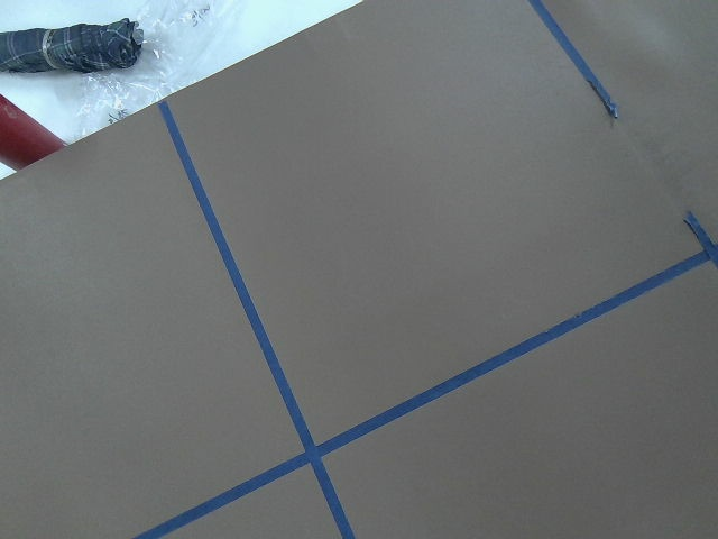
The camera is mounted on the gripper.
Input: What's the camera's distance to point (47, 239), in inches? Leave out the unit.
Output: 21.1
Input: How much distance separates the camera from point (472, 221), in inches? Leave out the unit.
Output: 19.6
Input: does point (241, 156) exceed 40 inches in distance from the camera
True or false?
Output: False
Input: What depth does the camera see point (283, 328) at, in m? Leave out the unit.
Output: 0.491
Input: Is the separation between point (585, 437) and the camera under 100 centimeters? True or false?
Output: True
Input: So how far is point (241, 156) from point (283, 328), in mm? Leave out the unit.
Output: 185
